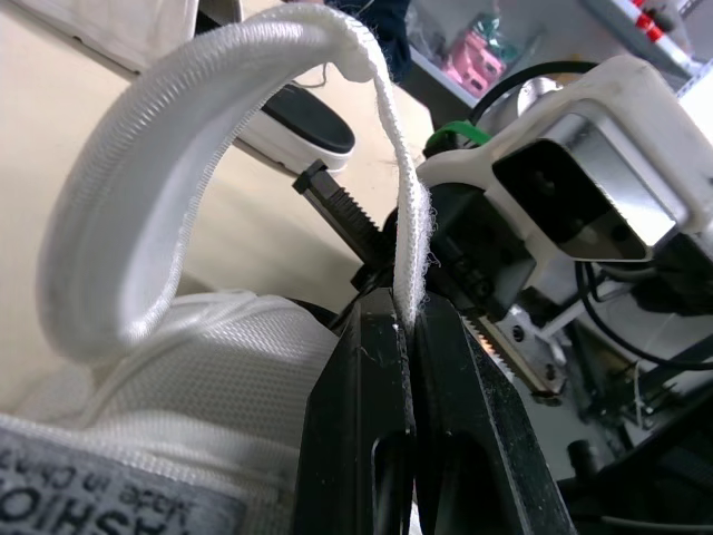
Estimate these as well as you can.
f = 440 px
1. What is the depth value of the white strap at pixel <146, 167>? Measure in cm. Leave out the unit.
6.6
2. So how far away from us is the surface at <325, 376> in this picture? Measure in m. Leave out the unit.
0.067
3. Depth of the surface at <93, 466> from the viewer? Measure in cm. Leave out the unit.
7.1
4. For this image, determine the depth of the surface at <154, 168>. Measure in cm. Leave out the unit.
6.6
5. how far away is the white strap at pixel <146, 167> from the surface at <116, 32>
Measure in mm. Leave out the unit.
230
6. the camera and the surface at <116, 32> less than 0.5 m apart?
yes
